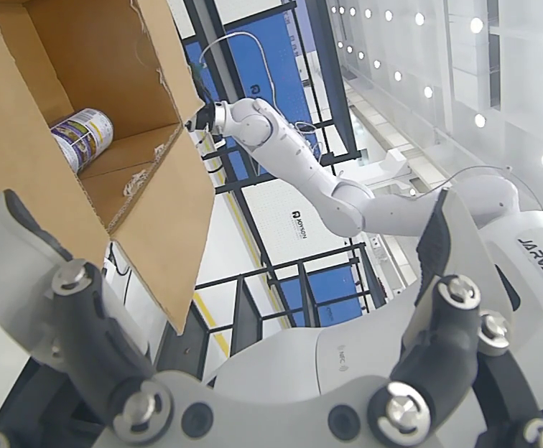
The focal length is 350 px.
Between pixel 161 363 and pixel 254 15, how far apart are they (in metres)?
2.610

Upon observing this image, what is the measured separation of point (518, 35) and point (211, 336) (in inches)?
194.25

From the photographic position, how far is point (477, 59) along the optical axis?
4.510 metres

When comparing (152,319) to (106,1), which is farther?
(152,319)

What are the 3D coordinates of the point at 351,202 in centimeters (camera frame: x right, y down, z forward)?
(18.0, -4.9, 77.6)

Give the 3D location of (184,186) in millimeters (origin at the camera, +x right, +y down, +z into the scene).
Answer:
(-113, -49, 444)

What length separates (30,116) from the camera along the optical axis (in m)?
0.206

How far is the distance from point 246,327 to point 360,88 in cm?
617.8

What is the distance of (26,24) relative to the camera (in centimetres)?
42.0

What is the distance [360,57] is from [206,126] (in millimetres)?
6886

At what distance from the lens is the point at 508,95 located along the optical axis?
442.4 cm

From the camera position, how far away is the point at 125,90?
1.598 ft

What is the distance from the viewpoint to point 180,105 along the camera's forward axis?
52.1 centimetres

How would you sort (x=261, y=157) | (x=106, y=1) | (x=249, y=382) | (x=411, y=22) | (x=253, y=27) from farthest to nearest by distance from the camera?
(x=411, y=22)
(x=253, y=27)
(x=261, y=157)
(x=249, y=382)
(x=106, y=1)

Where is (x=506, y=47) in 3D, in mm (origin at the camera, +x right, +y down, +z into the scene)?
(3109, -2302, 4156)

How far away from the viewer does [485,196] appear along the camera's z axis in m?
0.556

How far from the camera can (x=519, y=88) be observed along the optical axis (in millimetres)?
4254

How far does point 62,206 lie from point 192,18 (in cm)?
84.2

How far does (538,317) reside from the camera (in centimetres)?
35.2

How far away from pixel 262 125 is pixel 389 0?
20.702ft

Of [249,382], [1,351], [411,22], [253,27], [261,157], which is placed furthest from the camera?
[411,22]

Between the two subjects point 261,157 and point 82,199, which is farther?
point 261,157

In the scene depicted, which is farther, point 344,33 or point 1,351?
point 344,33
